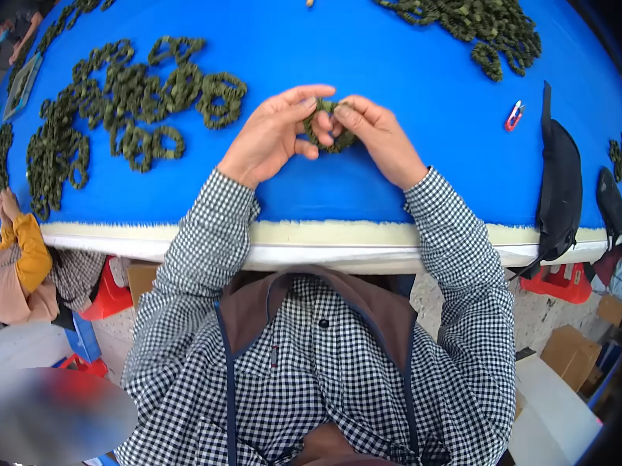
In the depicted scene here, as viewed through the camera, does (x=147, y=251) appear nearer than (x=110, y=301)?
Yes

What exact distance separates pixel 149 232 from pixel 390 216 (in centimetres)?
37.8

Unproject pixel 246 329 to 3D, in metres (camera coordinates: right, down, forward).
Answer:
(-0.063, 0.097, 0.220)

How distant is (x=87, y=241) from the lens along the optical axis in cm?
34.8

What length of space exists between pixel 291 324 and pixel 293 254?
11.1cm

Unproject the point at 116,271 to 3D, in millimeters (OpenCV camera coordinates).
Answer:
(-1360, 282, 1252)

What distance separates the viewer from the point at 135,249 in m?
0.341

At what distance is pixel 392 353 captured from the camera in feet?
0.703

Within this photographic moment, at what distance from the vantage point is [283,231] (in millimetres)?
325

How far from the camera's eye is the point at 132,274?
2.729 ft

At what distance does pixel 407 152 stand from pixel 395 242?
0.437ft

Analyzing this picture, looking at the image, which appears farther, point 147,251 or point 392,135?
point 147,251

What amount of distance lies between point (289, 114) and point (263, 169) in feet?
0.222

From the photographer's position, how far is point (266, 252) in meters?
0.330

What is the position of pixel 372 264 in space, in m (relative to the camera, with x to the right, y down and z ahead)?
(0.088, 0.045, 0.331)

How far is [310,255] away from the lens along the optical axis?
12.87 inches

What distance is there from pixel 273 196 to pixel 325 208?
7.3 cm

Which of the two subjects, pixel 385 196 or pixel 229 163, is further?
pixel 385 196

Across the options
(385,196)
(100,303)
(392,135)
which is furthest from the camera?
(100,303)

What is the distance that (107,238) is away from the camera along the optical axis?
0.342 meters

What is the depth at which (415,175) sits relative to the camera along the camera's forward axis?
24.0cm

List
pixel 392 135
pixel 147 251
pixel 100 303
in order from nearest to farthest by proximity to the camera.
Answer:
pixel 392 135
pixel 147 251
pixel 100 303

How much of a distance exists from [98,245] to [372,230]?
1.718 ft
